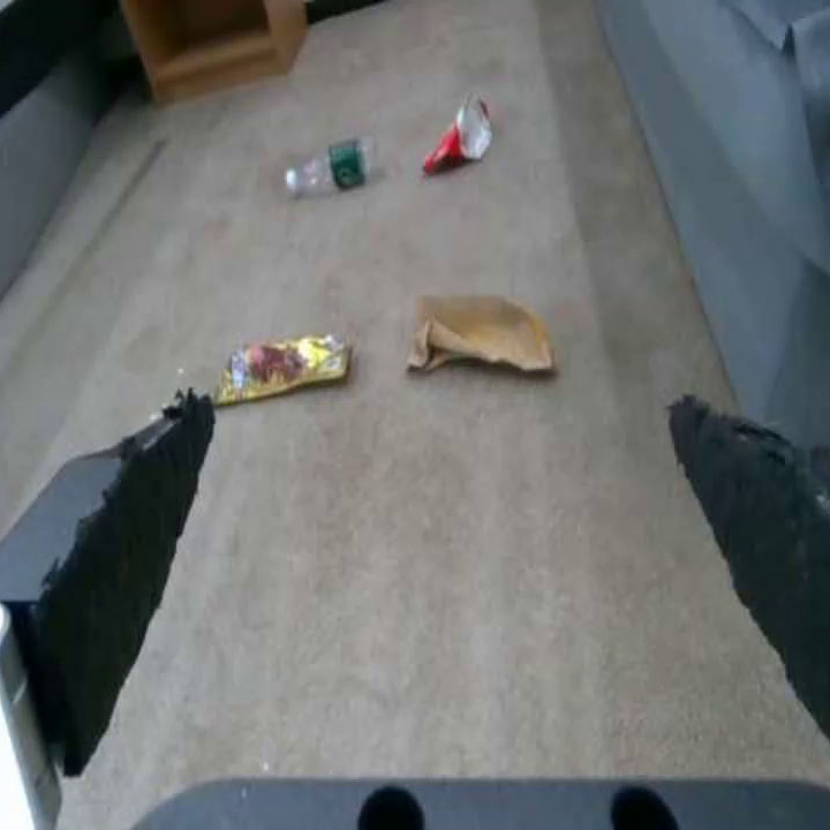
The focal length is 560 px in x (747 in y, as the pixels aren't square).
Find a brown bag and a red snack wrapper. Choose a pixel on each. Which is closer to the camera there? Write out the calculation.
Brown bag: at (491, 330), depth ≈ 67.9 cm
Red snack wrapper: at (465, 142), depth ≈ 100.1 cm
Comparison: 67.9 < 100.1
Answer: brown bag
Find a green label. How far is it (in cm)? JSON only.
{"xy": [346, 159], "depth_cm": 102.5}
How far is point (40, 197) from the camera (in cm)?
126.6
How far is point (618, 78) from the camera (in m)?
1.070
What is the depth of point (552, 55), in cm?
120.5
